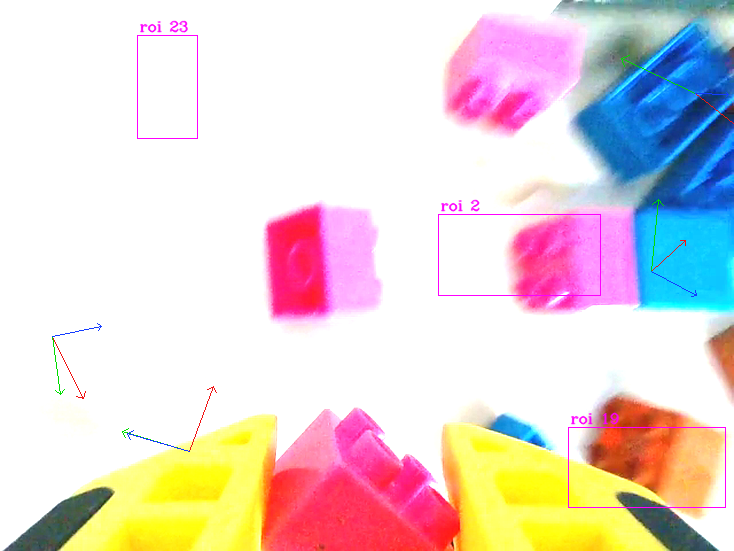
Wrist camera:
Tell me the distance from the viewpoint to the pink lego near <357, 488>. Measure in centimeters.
7.0 cm
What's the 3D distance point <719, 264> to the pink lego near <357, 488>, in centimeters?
14.7 cm
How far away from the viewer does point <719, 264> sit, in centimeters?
14.8 cm
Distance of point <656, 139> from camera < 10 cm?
no
